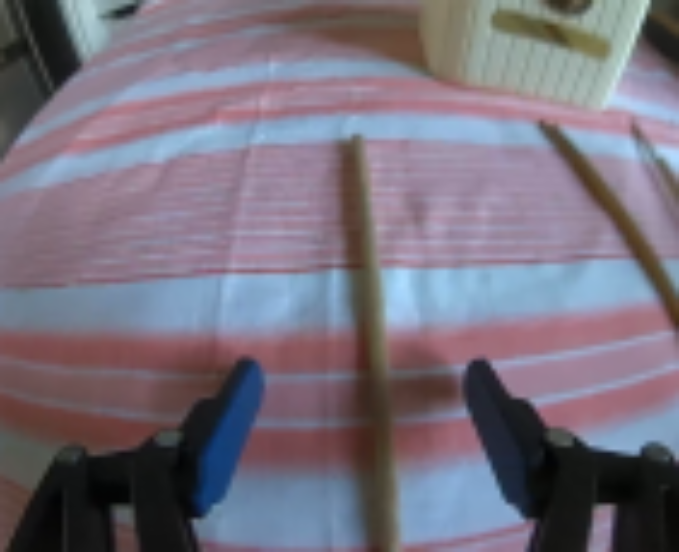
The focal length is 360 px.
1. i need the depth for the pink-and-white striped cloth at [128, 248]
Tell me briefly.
That's 6.3 inches.
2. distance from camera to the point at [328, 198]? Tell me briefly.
The point at [328, 198] sits about 6.7 inches away.
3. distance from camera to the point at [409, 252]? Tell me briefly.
6.0 inches, roughly.
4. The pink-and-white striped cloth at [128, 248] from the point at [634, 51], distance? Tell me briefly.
Close to 25.5 inches.
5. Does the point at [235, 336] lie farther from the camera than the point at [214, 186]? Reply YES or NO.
NO
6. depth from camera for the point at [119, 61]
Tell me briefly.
That's 11.7 inches.
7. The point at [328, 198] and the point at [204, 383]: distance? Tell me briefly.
approx 3.9 inches
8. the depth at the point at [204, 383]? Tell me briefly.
The camera is 4.9 inches from the point at [204, 383].
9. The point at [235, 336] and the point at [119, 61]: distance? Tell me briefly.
My estimate is 14.5 inches.
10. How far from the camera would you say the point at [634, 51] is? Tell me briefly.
The depth is 12.8 inches.
